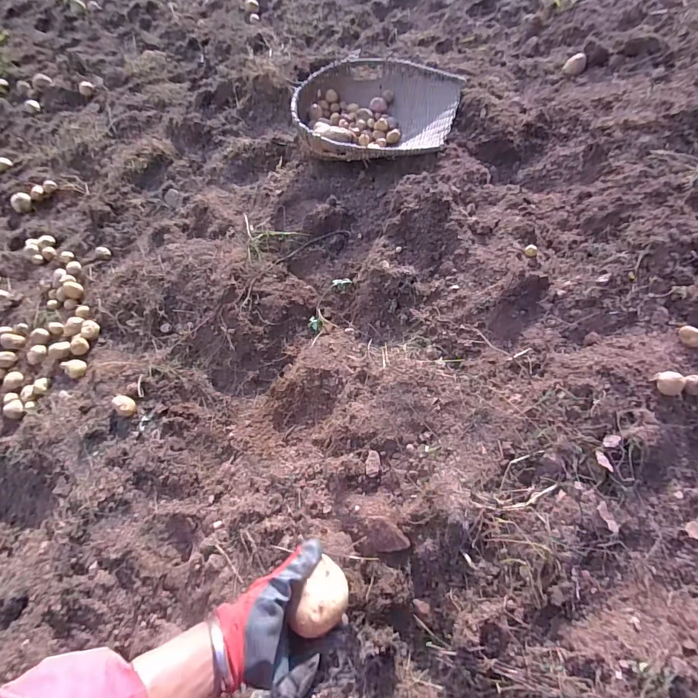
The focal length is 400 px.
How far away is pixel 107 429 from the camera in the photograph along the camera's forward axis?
1.204 m

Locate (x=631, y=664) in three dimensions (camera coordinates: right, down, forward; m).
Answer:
(0.493, 0.550, 0.684)

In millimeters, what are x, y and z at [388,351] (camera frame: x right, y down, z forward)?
(110, 8, 1090)

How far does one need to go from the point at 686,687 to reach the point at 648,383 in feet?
1.787

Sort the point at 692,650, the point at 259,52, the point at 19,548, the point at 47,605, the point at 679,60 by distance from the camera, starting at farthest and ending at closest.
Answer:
the point at 259,52, the point at 679,60, the point at 19,548, the point at 47,605, the point at 692,650

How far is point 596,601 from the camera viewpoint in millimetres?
758

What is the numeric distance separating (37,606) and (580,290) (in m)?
1.594

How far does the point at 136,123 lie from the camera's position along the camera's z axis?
2.088 metres

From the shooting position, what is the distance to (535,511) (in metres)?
0.813

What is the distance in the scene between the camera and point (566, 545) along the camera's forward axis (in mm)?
759

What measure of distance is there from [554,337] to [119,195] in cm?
182.6

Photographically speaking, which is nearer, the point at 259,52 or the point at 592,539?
the point at 592,539

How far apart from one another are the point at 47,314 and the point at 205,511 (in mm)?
1047

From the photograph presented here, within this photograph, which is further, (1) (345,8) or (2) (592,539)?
(1) (345,8)

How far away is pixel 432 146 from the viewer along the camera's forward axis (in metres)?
1.361

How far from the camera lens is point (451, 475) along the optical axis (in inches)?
34.72

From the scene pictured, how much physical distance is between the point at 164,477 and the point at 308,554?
877 mm

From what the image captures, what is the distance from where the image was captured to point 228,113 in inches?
75.13

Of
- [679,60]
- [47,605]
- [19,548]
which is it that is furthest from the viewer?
[679,60]

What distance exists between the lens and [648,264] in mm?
1001

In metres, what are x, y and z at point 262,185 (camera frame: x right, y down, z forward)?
(-0.340, -0.642, 1.579)

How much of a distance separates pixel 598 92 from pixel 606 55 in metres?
0.230

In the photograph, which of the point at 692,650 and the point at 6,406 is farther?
the point at 6,406
